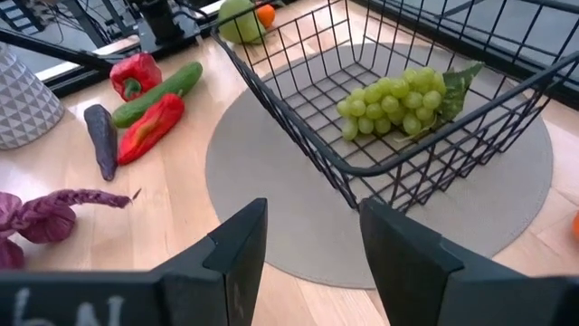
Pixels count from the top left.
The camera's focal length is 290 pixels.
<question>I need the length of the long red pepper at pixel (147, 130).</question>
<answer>12.0 cm</answer>
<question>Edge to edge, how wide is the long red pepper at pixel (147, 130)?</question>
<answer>3.8 cm</answer>
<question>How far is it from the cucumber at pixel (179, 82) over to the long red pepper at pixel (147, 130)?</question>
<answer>10.4 cm</answer>
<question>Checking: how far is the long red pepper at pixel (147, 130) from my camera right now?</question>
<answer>39.7 cm</answer>
